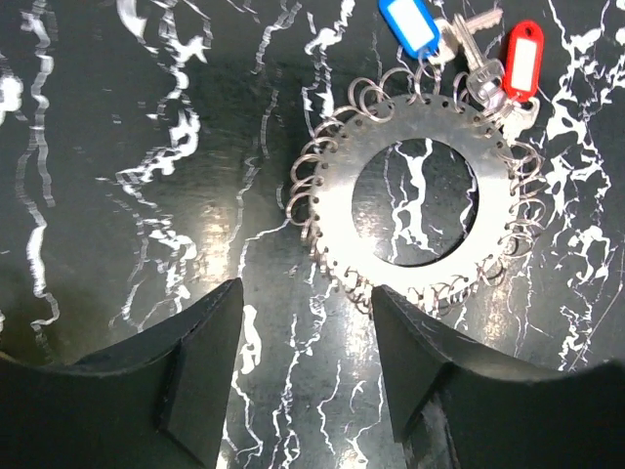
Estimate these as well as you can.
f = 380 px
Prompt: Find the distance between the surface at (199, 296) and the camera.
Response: Close to 261 mm.

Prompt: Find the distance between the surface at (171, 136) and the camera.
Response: Close to 238 mm.

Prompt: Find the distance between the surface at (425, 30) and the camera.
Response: Close to 228 mm.

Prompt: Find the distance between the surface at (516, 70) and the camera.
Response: Close to 232 mm.

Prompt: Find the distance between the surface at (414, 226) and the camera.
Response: Close to 258 mm.

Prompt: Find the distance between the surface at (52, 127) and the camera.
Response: Close to 233 mm.

